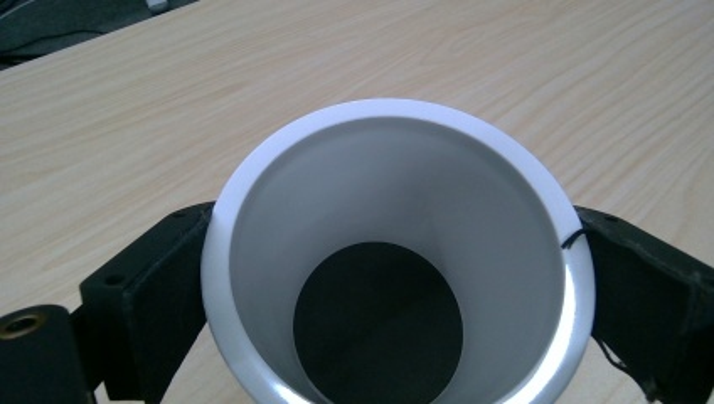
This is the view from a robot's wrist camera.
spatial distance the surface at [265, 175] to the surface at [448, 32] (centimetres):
24
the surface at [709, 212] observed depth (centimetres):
19
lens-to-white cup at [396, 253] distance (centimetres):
14
